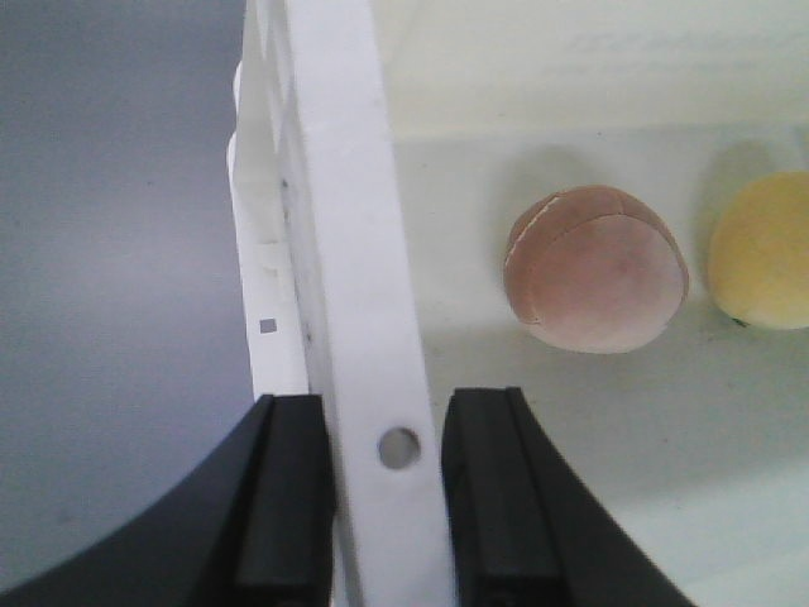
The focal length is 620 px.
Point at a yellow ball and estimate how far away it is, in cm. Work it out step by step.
Pixel: (760, 243)
Opposite edges: (758, 181), (758, 324)
Span in pixels = 324 - 181 = 143 px
Actual span ≈ 8.1 cm
Distance from the camera = focal length · actual span / span in pixels = 620 · 8.1 / 143 = 35.1 cm
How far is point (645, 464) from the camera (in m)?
0.337
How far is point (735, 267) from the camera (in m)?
0.353
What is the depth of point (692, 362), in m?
0.358
